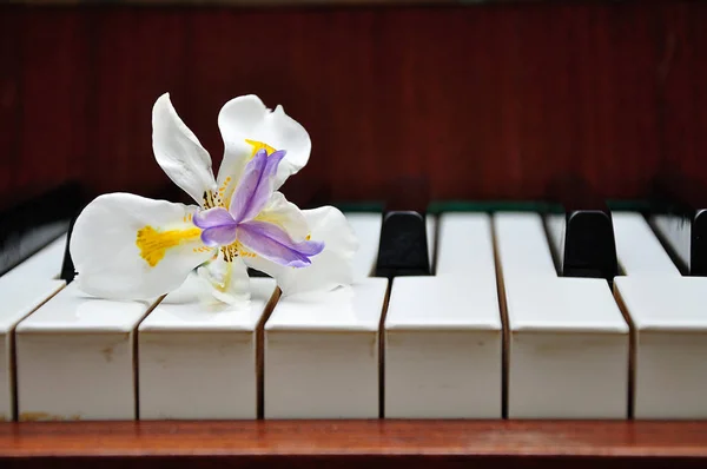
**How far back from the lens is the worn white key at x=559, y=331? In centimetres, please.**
33.9 cm.

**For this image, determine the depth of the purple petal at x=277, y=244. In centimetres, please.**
I'd estimate 35.8 cm.

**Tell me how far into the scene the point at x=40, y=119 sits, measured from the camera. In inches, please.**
It's 17.4 in away.

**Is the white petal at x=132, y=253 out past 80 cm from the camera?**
No

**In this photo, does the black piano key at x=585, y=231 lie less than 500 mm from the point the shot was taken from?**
Yes

